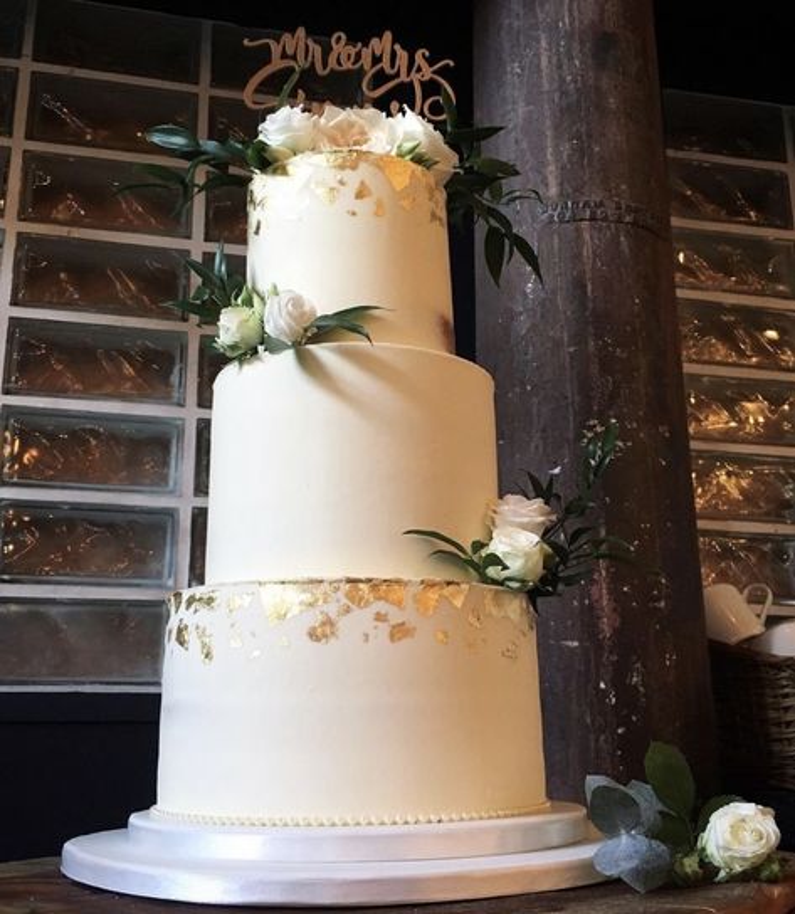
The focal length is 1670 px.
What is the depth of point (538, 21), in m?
1.633
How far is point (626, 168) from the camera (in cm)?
155.5
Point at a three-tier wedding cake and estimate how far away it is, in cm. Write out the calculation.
Pixel: (335, 560)
Edge pixels: (348, 116), (348, 896)
Size in the image = 896 - 116 = 780 px
Physical size: about 52.2 cm
Depth = focal length * physical size / size in the image = 1670 * 52.2 / 780 = 111.8 cm
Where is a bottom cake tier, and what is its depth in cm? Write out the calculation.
Pixel: (350, 703)
Edge pixels: (162, 709), (538, 703)
Size in the image = sqrt((538 - 162)^2 + (709 - 703)^2) = 376 px
Physical size: about 24.3 cm
Depth = focal length * physical size / size in the image = 1670 * 24.3 / 376 = 107.9 cm
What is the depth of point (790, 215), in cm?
219.6
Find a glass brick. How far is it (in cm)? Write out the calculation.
Pixel: (98, 276)
Edge pixels: (14, 267), (187, 286)
Size in the image = sqrt((187 - 14)^2 + (286 - 267)^2) = 174 px
Physical size: about 19.7 cm
Depth = focal length * physical size / size in the image = 1670 * 19.7 / 174 = 189.1 cm
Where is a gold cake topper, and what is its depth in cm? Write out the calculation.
Pixel: (357, 59)
Edge pixels: (244, 44), (449, 84)
Size in the image = sqrt((449 - 244)^2 + (84 - 44)^2) = 209 px
Physical size: about 17.0 cm
Depth = focal length * physical size / size in the image = 1670 * 17.0 / 209 = 135.8 cm
